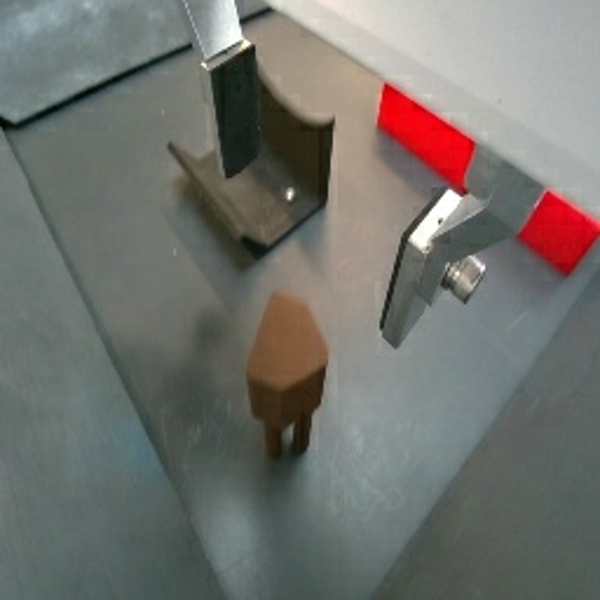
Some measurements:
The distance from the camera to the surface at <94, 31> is 44.4 centimeters.
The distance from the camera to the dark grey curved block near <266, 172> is 37.8 centimeters.
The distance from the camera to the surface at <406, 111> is 39.1 centimeters.
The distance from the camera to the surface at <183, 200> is 36.9 centimeters.
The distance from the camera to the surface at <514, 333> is 30.6 centimeters.
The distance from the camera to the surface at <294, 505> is 24.5 centimeters.
